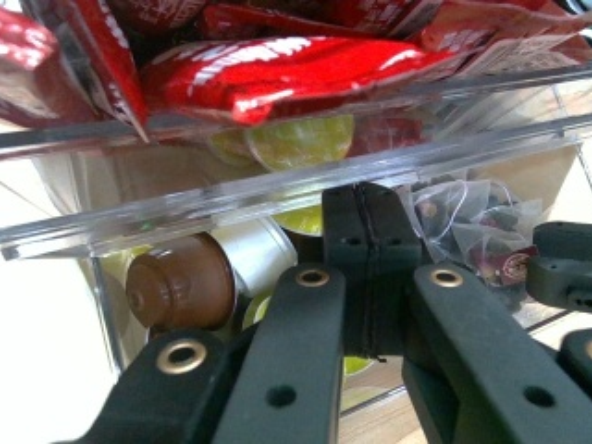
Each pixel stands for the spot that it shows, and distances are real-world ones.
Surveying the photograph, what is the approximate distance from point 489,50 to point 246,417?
0.063 metres

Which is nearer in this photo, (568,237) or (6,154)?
(6,154)

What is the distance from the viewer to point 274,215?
18.9 centimetres

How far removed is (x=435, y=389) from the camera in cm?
6.9

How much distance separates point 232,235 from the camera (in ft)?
0.614

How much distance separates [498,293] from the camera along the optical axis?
0.668ft

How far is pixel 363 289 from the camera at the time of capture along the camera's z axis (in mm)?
84

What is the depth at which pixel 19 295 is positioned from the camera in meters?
0.260

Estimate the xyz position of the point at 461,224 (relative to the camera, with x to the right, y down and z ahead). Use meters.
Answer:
(0.096, 0.002, 0.225)

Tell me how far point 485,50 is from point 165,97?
0.161 feet

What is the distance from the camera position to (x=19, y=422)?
21.6 centimetres

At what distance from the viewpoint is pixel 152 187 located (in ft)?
0.504

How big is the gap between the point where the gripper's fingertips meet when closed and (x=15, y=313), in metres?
0.238

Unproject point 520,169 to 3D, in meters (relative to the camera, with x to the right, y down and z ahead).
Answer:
(0.143, -0.034, 0.243)

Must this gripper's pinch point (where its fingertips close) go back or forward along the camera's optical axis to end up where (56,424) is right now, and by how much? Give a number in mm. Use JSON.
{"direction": "forward", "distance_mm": 105}

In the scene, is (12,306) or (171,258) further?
(12,306)

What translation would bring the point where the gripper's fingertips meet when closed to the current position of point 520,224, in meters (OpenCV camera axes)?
(0.115, -0.005, 0.118)

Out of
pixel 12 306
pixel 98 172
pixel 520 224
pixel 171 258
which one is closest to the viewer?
pixel 98 172

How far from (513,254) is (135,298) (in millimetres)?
179

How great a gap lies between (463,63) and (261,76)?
4.0 cm

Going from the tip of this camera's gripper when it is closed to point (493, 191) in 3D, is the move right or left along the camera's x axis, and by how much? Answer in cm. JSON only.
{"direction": "right", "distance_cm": 10.2}

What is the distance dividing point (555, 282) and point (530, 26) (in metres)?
0.147

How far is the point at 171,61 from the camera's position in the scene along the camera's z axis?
0.215ft

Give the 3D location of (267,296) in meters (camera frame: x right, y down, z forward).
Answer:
(-0.013, 0.036, 0.193)

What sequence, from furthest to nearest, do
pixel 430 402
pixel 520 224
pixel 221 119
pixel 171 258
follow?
pixel 520 224, pixel 171 258, pixel 430 402, pixel 221 119

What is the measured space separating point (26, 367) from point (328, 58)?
260 mm

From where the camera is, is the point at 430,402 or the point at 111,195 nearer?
the point at 430,402
